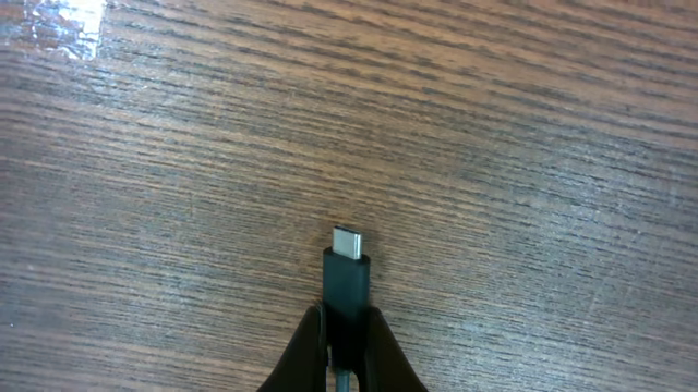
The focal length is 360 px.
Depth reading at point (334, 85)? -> 82 mm
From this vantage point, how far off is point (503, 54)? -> 81 mm
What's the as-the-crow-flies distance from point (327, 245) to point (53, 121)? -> 72 mm
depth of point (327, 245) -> 92 mm
